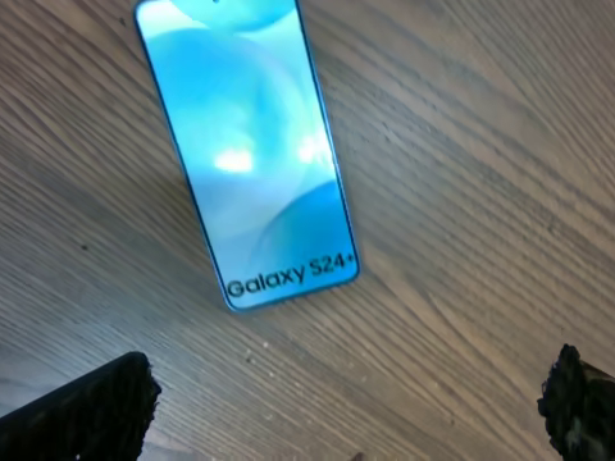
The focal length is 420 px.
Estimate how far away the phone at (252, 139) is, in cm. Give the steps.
Physical size ≈ 7.5 cm
Edge pixels: (180, 159), (326, 119)
Size in pixels = sqrt((326 - 180)^2 + (159 - 119)^2) = 151 px
Distance = focal length * physical size / size in pixels = 420 * 7.5 / 151 = 20.9 cm
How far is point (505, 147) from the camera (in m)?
0.244
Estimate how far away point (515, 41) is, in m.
0.232
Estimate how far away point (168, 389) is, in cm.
23.6
